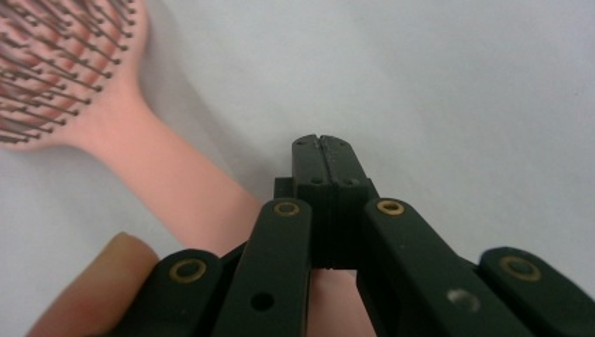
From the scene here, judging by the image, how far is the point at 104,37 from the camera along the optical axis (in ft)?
0.34

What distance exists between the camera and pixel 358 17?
11.4 cm

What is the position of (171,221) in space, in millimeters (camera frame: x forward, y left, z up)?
(91, 37, -16)

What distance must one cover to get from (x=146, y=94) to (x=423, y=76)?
10.2 cm

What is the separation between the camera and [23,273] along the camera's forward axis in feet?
0.35

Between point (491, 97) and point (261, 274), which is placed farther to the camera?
point (491, 97)

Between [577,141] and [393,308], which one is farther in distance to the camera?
[577,141]

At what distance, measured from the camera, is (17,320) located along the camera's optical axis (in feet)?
0.35

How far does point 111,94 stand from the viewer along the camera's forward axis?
10.4cm

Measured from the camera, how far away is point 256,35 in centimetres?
11.3

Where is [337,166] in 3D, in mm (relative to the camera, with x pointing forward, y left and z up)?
(87, -11, 1)

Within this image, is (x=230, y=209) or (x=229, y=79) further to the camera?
(x=229, y=79)

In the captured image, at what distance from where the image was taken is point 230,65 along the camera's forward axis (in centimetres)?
11.2

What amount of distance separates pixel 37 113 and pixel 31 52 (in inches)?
0.77

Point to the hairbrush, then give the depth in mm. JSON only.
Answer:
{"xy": [62, 77], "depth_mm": 100}

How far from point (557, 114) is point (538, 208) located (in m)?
0.04

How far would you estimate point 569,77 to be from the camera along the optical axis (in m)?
0.11

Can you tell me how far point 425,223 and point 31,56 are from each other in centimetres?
13.0
